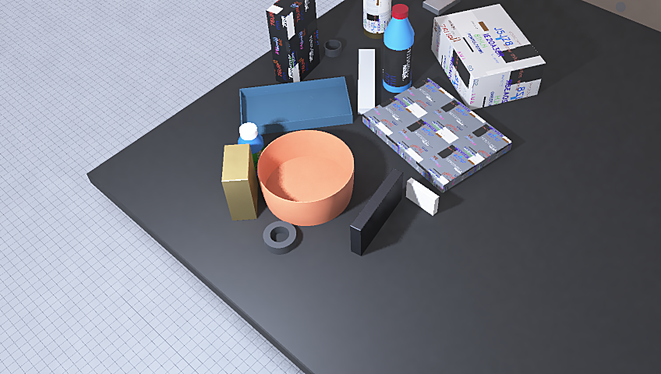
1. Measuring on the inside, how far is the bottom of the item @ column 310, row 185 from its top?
~0.06 m
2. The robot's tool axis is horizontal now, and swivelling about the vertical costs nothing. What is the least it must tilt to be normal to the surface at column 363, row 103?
~90 deg
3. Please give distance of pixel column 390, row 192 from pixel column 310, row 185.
~0.16 m
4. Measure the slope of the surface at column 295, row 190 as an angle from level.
~0 deg
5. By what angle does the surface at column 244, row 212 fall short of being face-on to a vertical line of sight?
~90 deg
